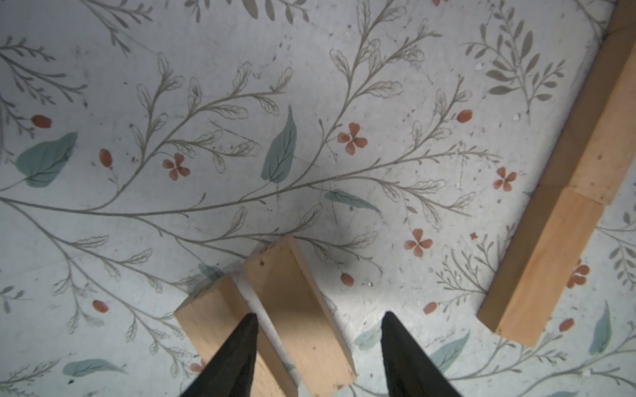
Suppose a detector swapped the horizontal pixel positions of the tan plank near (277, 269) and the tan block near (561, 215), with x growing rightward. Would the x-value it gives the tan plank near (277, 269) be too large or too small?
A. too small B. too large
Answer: B. too large
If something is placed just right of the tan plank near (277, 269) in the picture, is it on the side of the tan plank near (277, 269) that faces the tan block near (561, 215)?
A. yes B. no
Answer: A. yes
